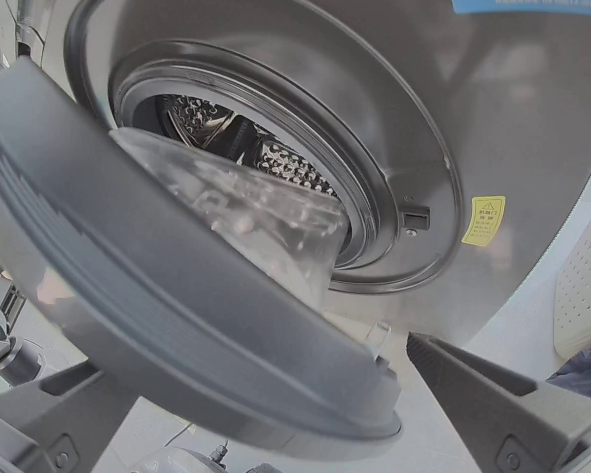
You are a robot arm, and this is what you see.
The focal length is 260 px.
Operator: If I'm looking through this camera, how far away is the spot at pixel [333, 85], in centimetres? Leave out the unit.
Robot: 10.9
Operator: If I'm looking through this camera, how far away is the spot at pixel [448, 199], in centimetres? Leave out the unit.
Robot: 13.9
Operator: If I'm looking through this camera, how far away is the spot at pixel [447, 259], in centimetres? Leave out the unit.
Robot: 19.7
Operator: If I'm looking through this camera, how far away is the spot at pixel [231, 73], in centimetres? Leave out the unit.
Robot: 12.8
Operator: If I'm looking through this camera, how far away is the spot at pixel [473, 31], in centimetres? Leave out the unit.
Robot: 5.9
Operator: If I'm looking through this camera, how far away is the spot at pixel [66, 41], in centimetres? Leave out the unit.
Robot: 12.8
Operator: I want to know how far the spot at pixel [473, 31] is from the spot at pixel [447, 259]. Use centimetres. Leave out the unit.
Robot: 17.5
